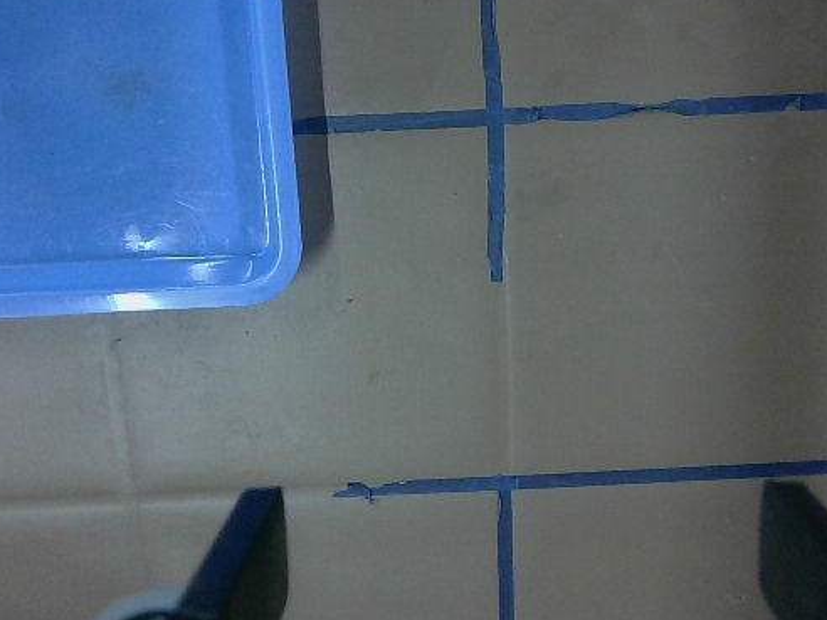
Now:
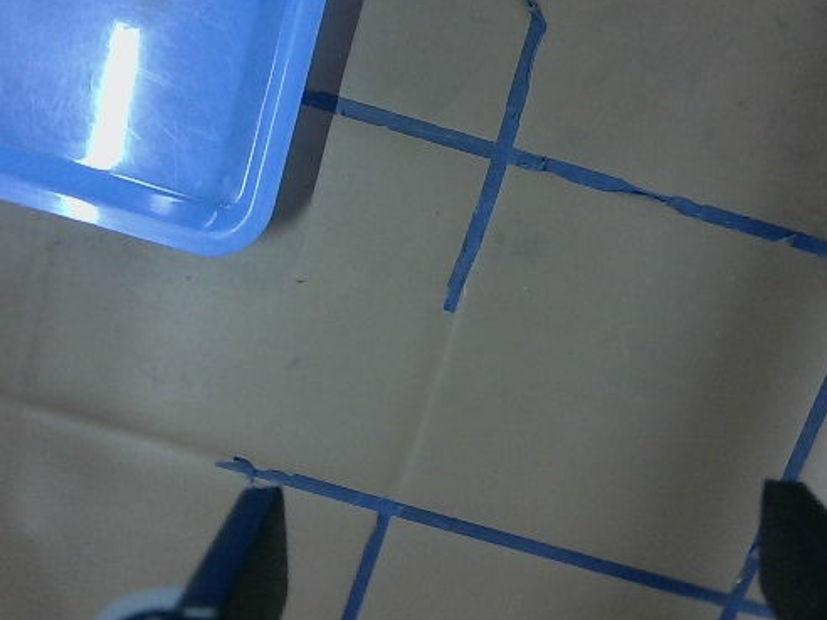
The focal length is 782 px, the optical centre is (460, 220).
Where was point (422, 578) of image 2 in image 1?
[559, 540]
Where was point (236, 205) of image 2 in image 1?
[267, 249]
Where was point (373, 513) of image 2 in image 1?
[494, 493]
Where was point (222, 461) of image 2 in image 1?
[338, 491]
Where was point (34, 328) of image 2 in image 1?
[124, 425]
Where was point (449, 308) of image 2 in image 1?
[497, 279]
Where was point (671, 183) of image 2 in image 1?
[664, 90]
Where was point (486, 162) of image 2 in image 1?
[483, 130]
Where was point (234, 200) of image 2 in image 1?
[264, 245]
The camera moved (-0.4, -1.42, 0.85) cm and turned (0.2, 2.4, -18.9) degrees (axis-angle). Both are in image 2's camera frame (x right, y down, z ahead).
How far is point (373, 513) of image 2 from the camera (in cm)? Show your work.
Match in image 1: (494, 493)
Lens distortion: small
With the camera's turn undone = (494, 493) rotated by (-0.2, -2.4, 18.9) degrees = (371, 487)
Shift in y = 487 - 513 = -26 px
Pixels from centre = 487 - 220 = 267 px
Depth = (focal length × move down - pixels from centre × move ahead) / shift = (782 × (-1.42) - 267 × 0.85) / (-26) = (-1110.44 - 226.95) / (-26) = -1337.39 / (-26) = 51.4 cm
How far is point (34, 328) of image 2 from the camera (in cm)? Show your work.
Match in image 1: (124, 425)
Lens distortion: small
With the camera's turn undone = (124, 425) rotated by (-0.2, -2.4, 18.9) degrees = (35, 304)
Shift in y = 304 - 328 = -24 px
Pixels from centre = 304 - 220 = 84 px
Depth = (focal length × move down - pixels from centre × move ahead) / shift = (782 × (-1.42) - 84 × 0.85) / (-24) = (-1110.44 - 71.4) / (-24) = -1181.84 / (-24) = 49.2 cm
